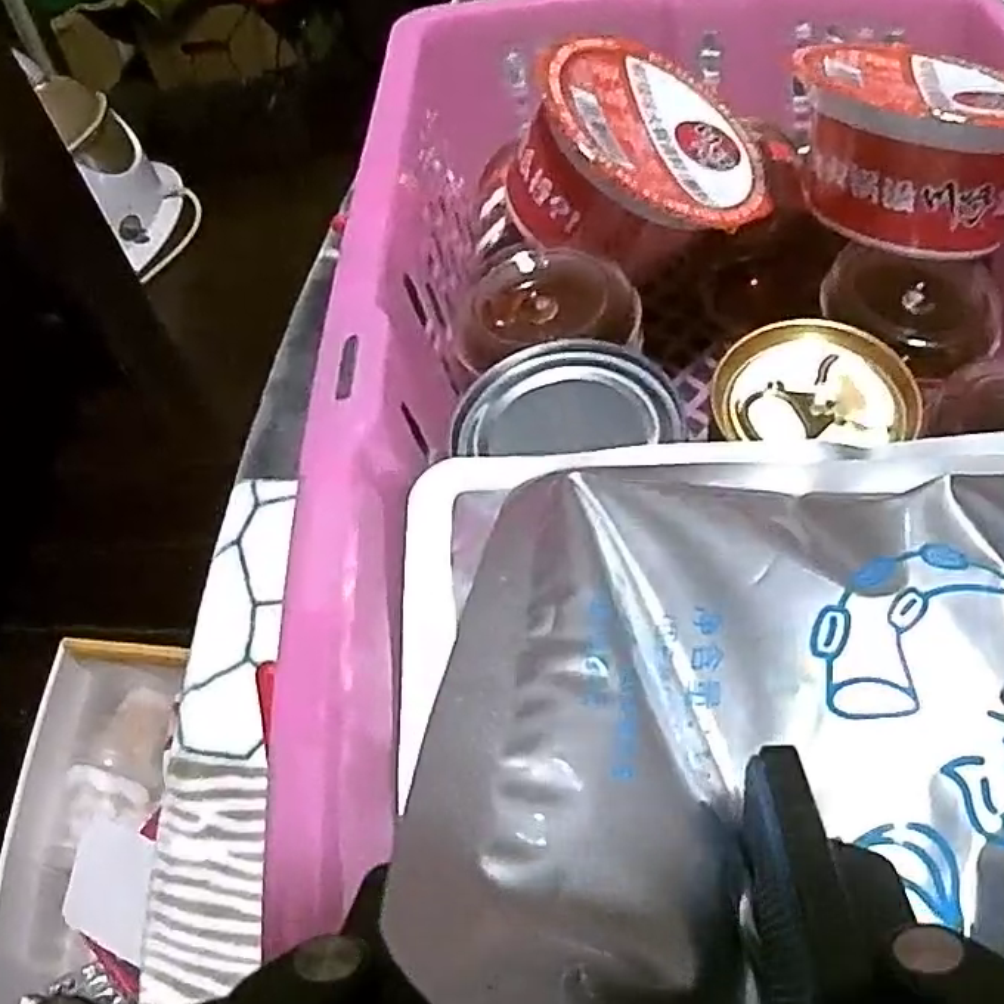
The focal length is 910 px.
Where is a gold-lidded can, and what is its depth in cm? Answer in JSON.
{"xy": [811, 399], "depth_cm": 19.6}
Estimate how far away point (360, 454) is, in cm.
15.9
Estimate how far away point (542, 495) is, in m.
0.141
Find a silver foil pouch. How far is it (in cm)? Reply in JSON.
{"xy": [744, 687], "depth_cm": 12.8}
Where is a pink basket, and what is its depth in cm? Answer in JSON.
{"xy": [346, 392], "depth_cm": 16.5}
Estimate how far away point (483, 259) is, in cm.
25.4
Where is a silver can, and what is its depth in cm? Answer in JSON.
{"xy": [560, 414], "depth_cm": 19.1}
